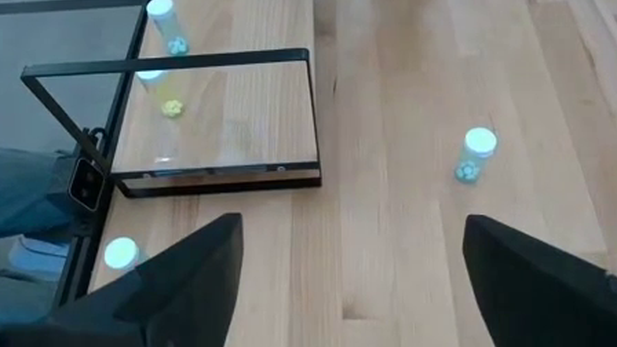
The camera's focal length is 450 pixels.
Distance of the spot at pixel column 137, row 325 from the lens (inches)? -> 2.3 in
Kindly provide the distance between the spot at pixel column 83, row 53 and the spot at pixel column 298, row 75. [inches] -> 69.9 in
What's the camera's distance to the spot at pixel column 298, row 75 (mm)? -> 463 mm
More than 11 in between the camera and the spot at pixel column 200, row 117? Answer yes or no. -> Yes
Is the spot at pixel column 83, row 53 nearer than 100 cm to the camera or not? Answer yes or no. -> No
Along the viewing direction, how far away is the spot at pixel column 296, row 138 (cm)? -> 42.3 cm
